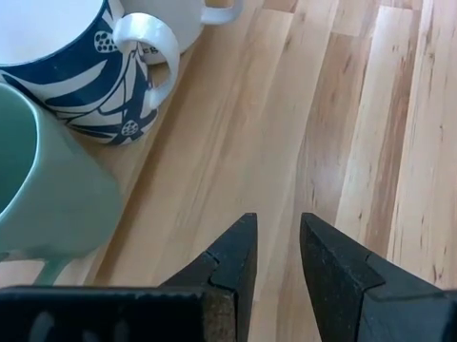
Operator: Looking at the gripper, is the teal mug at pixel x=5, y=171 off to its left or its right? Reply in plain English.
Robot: Left.
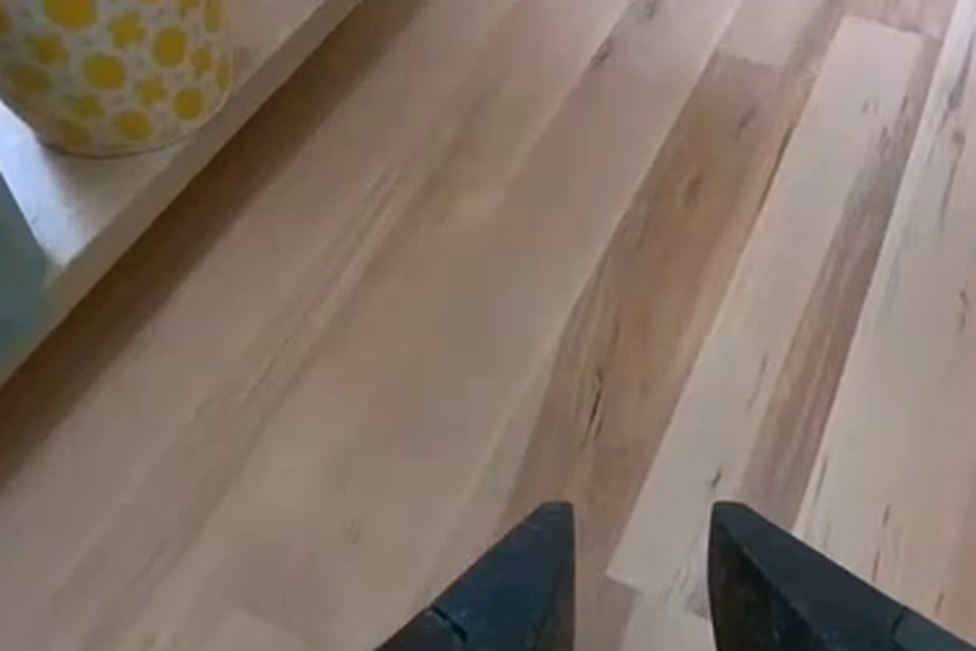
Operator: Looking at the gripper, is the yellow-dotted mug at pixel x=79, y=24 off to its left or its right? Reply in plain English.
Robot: Left.
